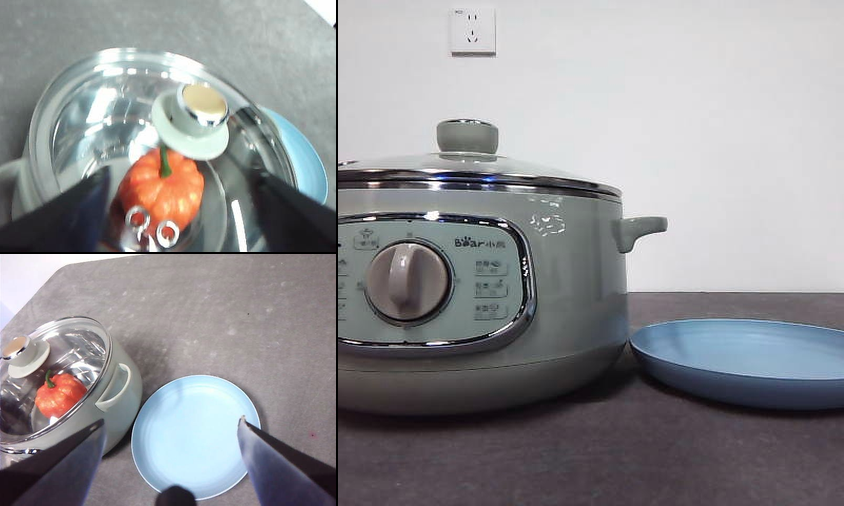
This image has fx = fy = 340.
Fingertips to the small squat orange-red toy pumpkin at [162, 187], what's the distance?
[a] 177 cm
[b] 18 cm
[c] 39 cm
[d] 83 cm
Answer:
b
